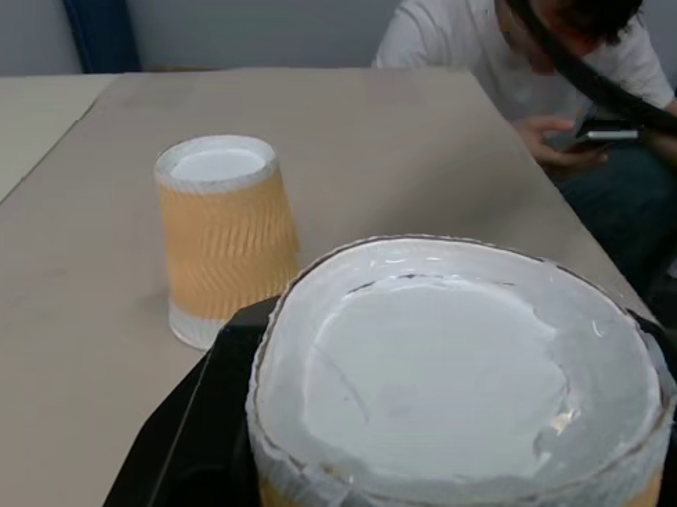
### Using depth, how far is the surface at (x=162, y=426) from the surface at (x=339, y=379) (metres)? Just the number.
0.021

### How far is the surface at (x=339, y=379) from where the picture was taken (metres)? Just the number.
0.061

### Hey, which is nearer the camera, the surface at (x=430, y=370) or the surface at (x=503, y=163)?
surface at (x=430, y=370)

